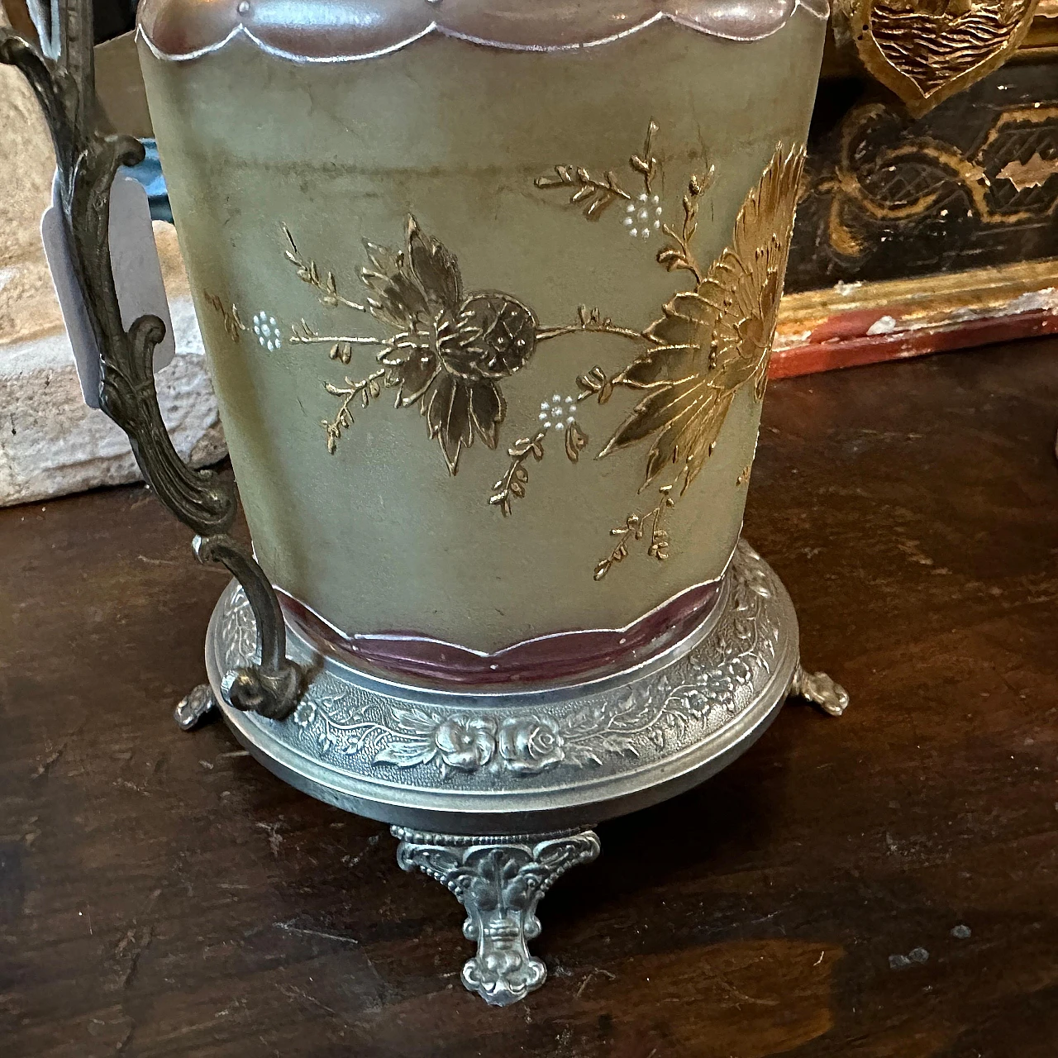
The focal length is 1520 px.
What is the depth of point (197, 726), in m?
0.37
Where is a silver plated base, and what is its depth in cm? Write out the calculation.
Location: (521, 754)
Edge pixels: (182, 722), (843, 701)
Apparent span = √((843 - 182)² + (722 - 701)²) = 661 px
True span ≈ 13.5 cm
Depth = focal length · true span / apparent span = 1520 · 13.5 / 661 = 31.0 cm
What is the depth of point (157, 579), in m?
0.42
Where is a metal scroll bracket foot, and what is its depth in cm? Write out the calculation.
Location: (498, 896)
Edge pixels: (483, 839), (524, 998)
Apparent span = √((524 - 483)² + (998 - 839)²) = 164 px
True span ≈ 3.3 cm
Depth = focal length · true span / apparent span = 1520 · 3.3 / 164 = 30.6 cm
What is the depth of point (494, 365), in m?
0.27
